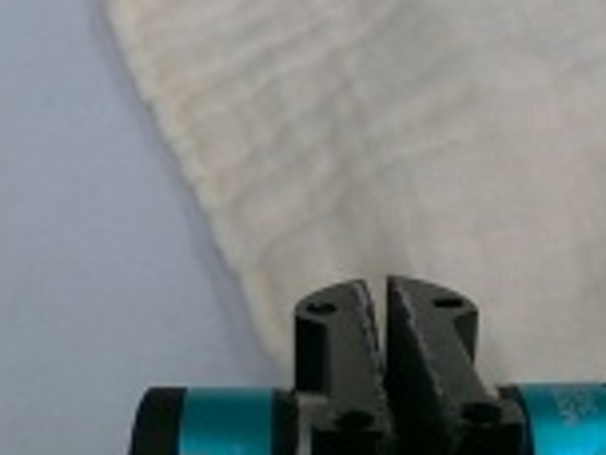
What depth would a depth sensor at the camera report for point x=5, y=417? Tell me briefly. Measured from the camera, point x=5, y=417 is 12.4 cm away.
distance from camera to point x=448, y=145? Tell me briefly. Judging by eye, point x=448, y=145 is 13.6 cm from the camera.
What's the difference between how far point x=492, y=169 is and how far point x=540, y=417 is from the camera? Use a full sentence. Behind point x=540, y=417, at a greater camera distance, sits point x=492, y=169, by 5.3 cm.
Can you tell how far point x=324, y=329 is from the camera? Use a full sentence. The distance from the camera to point x=324, y=329 comes out to 9.4 cm.
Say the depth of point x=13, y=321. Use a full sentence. The distance from the camera to point x=13, y=321 comes out to 13.2 cm.
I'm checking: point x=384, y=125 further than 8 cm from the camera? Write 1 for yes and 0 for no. 1
